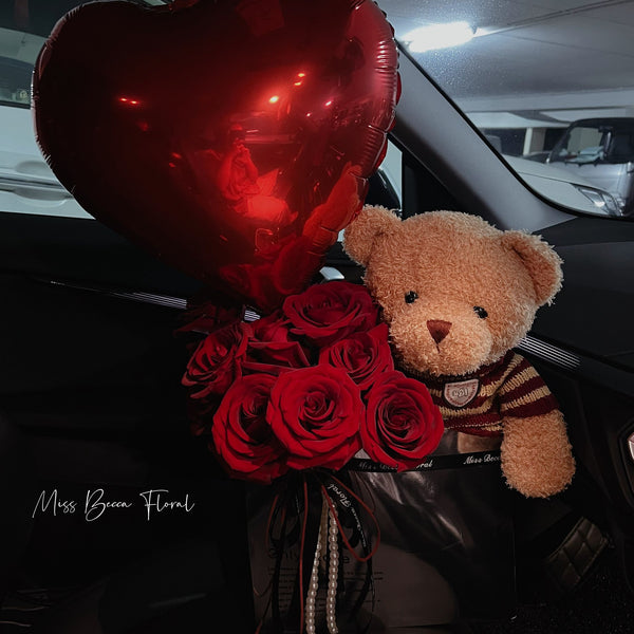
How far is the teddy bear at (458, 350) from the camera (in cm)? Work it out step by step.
Edge pixels: (526, 232), (526, 497)
Physical size ~ 33.4 cm
Size in pixels = 497 - 232 = 265 px
Focal length ~ 650 px
Depth = focal length * physical size / size in pixels = 650 * 33.4 / 265 = 81.9 cm
